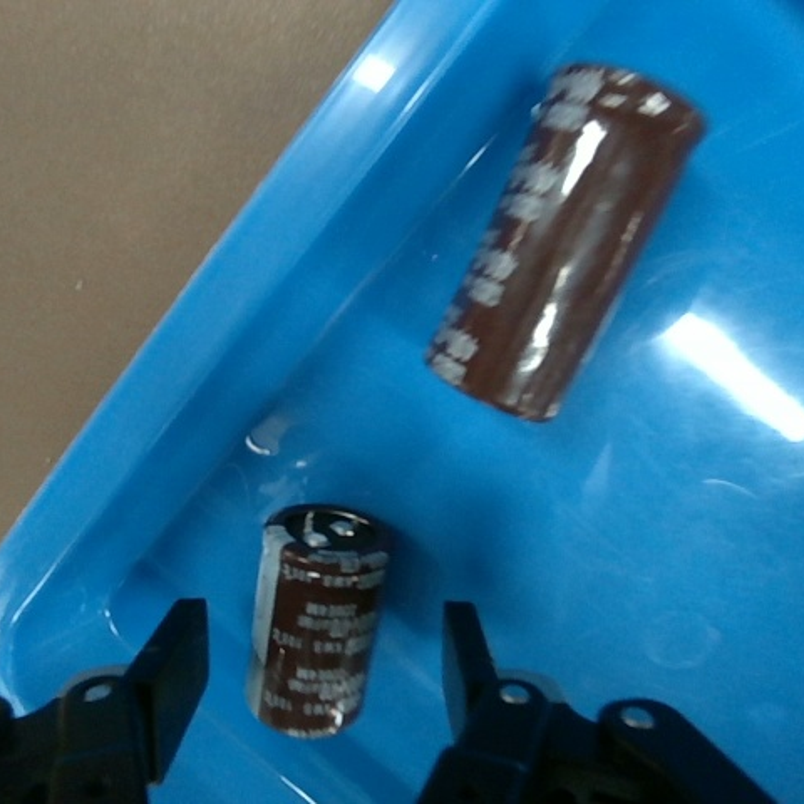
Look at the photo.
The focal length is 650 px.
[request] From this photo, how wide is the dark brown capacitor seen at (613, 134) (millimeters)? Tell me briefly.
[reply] Side to side, the width of the dark brown capacitor seen at (613, 134) is about 26mm.
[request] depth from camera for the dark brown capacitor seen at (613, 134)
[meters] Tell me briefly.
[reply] From the viewpoint of this photo, the dark brown capacitor seen at (613, 134) is 0.108m away.
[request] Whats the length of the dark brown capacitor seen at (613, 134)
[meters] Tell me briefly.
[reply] The longest side of the dark brown capacitor seen at (613, 134) is approximately 0.060m.
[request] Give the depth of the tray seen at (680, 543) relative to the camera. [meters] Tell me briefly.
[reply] The distance between the lens and the tray seen at (680, 543) is 0.149m.
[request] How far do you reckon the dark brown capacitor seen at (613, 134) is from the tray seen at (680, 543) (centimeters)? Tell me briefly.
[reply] The dark brown capacitor seen at (613, 134) and the tray seen at (680, 543) are 9.3cm apart.
